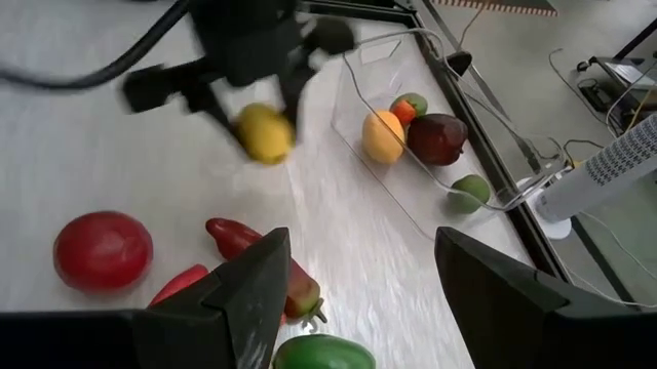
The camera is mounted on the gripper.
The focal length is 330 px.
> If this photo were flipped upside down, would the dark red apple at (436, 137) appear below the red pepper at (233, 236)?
yes
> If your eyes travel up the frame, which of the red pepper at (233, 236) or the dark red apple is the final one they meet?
the dark red apple
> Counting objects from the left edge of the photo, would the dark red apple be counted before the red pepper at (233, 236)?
no
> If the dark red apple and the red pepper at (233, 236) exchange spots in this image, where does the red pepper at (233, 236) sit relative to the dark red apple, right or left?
right
